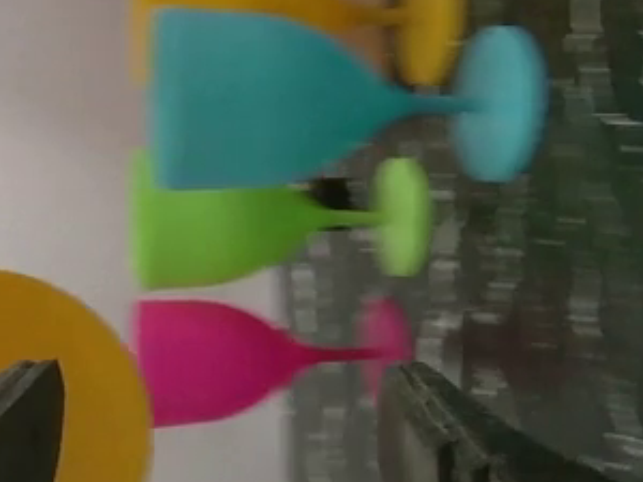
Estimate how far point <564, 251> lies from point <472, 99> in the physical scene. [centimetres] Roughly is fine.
10 centimetres

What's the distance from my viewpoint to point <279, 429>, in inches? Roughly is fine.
34 inches

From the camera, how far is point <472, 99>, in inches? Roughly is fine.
17 inches

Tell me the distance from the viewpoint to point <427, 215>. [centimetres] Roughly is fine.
50 centimetres

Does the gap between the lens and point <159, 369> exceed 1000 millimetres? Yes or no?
no

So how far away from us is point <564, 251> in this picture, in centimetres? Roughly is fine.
37 centimetres

